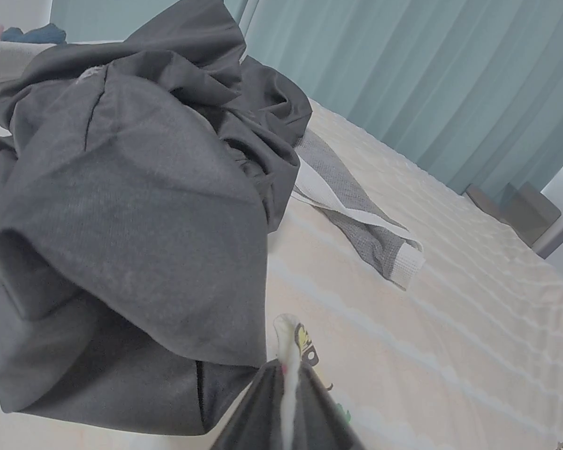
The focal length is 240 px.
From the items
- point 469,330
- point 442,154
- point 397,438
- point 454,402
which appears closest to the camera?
point 397,438

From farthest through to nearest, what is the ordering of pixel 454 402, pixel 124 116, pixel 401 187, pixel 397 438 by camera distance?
1. pixel 401 187
2. pixel 454 402
3. pixel 397 438
4. pixel 124 116

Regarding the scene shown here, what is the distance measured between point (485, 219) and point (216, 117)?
95.0 cm

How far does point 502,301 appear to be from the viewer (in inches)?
13.37

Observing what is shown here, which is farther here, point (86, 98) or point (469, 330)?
point (469, 330)

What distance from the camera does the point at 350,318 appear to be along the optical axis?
19.3cm

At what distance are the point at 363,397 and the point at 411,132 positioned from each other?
118.6 cm

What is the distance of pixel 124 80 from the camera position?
0.276 ft

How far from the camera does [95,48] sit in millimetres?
137

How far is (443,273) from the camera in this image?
319 mm

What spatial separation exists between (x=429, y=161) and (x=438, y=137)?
129mm

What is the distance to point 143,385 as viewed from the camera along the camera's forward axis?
0.07 m

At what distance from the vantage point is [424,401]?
0.15 meters

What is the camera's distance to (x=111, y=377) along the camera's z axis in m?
0.07

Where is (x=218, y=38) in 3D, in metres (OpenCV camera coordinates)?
(-0.053, -0.158, 0.174)

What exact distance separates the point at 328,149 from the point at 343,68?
85.5 cm

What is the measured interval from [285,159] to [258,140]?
0.03 metres

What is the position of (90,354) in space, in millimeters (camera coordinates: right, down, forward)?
(-66, 43, 63)

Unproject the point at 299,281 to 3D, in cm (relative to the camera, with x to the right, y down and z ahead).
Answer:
(1.5, 4.8, 20.5)

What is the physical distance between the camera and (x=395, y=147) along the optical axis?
3.576ft

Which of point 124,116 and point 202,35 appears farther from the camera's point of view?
point 202,35

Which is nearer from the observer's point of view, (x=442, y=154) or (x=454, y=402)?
(x=454, y=402)

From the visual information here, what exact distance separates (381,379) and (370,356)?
20mm
